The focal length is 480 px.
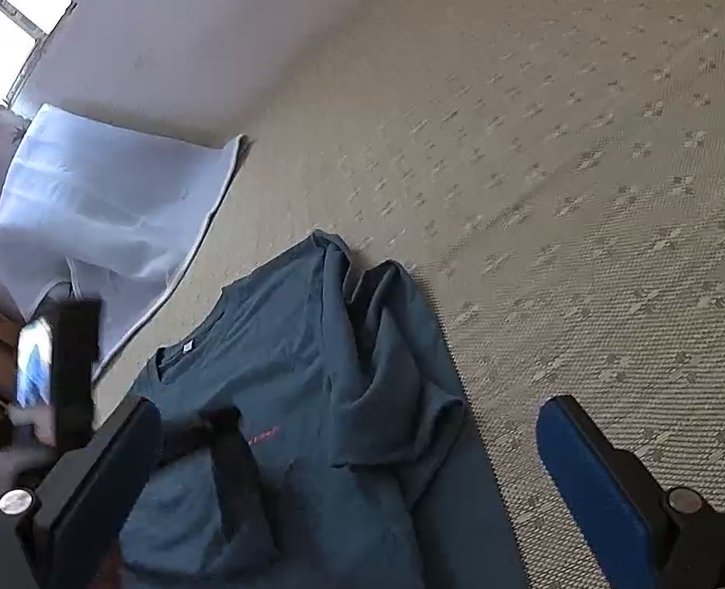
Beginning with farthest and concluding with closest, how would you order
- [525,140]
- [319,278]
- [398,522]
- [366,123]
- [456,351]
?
[366,123]
[319,278]
[525,140]
[456,351]
[398,522]

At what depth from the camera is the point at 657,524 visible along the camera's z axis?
65mm

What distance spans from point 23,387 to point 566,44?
504 millimetres

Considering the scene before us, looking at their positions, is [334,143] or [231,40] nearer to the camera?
[334,143]

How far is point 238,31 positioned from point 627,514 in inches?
47.23

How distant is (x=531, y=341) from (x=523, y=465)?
2.90 inches

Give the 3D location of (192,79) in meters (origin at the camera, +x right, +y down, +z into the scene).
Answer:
(-0.426, -0.536, 1.069)

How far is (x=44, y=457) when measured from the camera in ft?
0.556

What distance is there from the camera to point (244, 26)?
3.275ft

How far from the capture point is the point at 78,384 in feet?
0.649

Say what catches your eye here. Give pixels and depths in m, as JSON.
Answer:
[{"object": "mat", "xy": [710, 115], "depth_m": 0.243}]

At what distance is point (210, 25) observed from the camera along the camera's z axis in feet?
3.236

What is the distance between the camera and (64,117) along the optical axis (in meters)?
0.951

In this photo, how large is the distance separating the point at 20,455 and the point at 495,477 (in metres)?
0.231

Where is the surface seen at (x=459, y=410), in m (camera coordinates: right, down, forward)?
(0.054, 0.066, 0.263)

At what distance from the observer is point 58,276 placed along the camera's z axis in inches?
39.94

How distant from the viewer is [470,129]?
420 millimetres

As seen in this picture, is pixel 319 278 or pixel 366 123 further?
pixel 366 123
